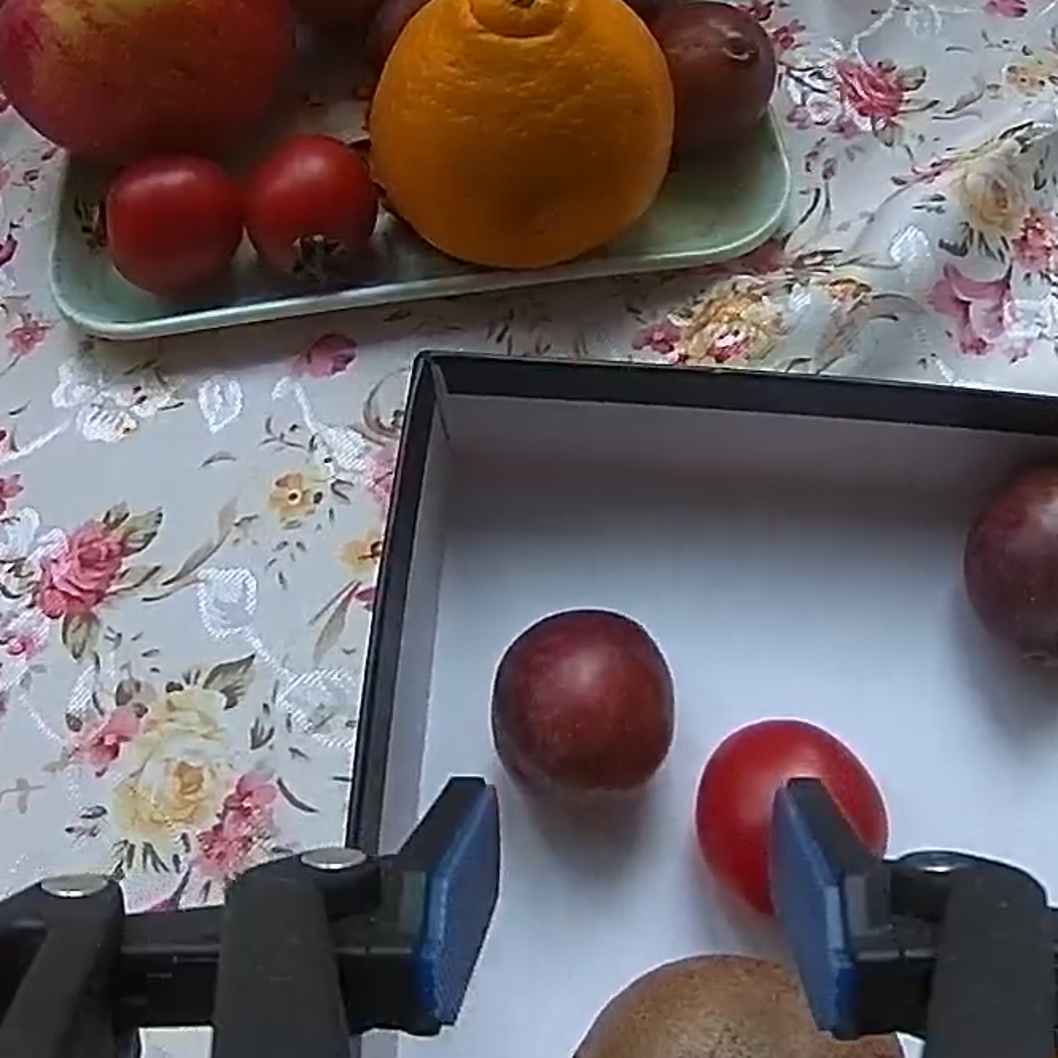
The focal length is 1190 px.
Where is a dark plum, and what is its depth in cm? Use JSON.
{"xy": [584, 699], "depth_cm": 20.5}
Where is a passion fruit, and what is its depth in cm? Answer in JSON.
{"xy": [1049, 564], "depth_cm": 21.9}
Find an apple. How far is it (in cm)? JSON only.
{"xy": [142, 15], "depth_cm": 23.1}
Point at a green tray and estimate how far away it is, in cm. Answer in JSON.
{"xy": [711, 218], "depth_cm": 28.6}
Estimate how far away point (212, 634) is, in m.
0.237
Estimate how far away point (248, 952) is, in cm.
8.3
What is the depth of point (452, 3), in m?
0.230
